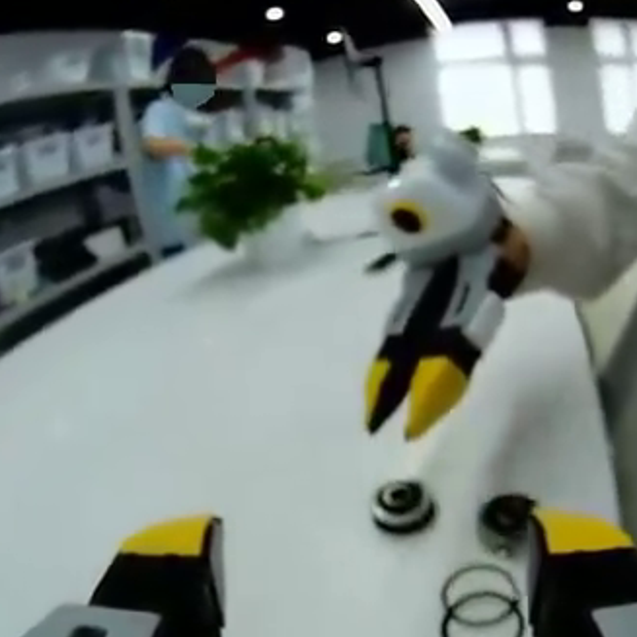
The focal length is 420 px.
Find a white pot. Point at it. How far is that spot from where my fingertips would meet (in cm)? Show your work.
Where the fingertips would meet: at (376, 518), depth ≈ 11.6 cm
White pot: at (275, 246), depth ≈ 88.9 cm
Ahead = object depth - fingertip depth = 88.9 - 11.6 = 77.3 cm
Right of the fingertips ≈ -20.1 cm
Down from the fingertips ≈ -23.1 cm
Total distance = √(ahead² + right² + down²) = √(77.3² + (-20.1)² + (-23.1)²) = 83.1 cm
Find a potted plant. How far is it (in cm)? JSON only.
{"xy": [242, 187], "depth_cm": 80.2}
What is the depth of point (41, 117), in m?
1.718
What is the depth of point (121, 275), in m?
2.359
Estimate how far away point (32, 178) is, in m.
1.529
